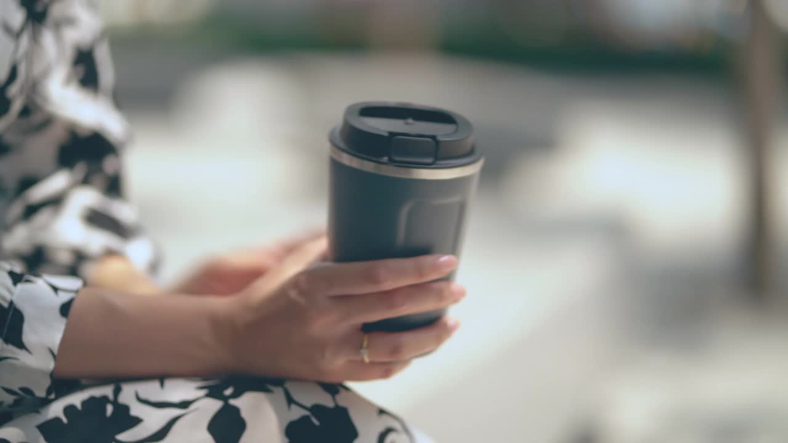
What's the range from the camera to the silver band on cup?
Looks like 55.0 cm.
depth from camera for the black tumbler
Maybe 55.6 cm.
Check which of the black lid at <405, 135> and the spot at <225, 265> is farther from the camera.
That's the spot at <225, 265>.
what depth is the spot at <61, 362> at
Somewhere near 57.8 cm.
As seen in the photo, which lies farther from the camera: the spot at <433, 168> or the spot at <76, 218>?
Probably the spot at <76, 218>.
Work out how far the black lid at <405, 135> is from the black tumbler at <399, 187>.
About 3.1 cm apart.
